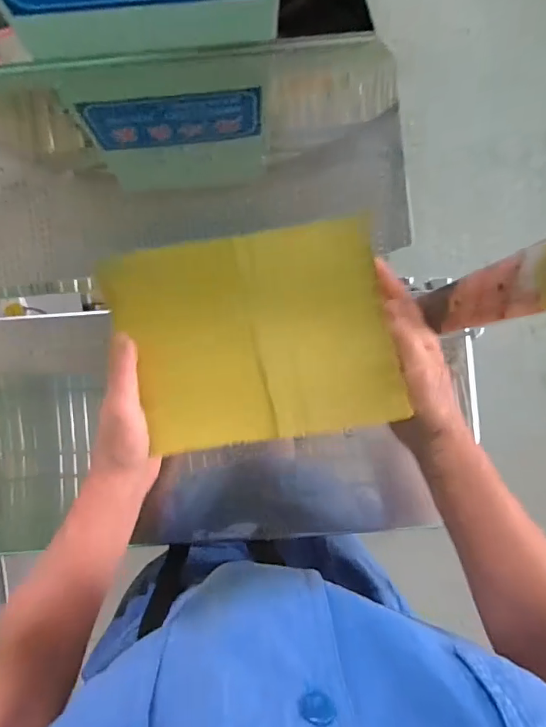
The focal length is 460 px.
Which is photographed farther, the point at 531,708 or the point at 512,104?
the point at 512,104

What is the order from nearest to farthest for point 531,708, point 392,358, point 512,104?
1. point 531,708
2. point 392,358
3. point 512,104

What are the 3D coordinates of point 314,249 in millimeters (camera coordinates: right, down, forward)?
(30, -86, 350)

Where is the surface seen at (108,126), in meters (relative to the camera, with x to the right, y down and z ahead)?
(-0.224, -0.322, 0.614)

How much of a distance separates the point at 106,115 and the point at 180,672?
25.05 inches

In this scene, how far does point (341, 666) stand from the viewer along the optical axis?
0.733ft

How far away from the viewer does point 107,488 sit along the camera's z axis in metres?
0.341

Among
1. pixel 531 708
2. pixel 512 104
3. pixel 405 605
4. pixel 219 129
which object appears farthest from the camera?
pixel 512 104

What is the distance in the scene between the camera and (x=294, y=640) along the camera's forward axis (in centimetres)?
23.4

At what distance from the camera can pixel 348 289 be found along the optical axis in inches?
13.97

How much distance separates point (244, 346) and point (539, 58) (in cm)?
144.3

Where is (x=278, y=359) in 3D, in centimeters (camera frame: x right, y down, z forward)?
(0.3, -0.3, 36.2)

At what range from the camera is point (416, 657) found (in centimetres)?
22.7

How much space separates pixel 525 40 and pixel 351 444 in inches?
51.33

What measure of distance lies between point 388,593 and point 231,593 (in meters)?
0.339

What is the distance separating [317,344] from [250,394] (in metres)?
0.066

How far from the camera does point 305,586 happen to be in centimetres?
26.2

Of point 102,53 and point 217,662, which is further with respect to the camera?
point 102,53

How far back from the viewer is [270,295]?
0.356 meters

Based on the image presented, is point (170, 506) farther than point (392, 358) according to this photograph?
Yes

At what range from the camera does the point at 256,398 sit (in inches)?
14.29

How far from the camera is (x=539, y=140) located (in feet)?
4.608

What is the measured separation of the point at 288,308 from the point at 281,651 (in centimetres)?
22.5
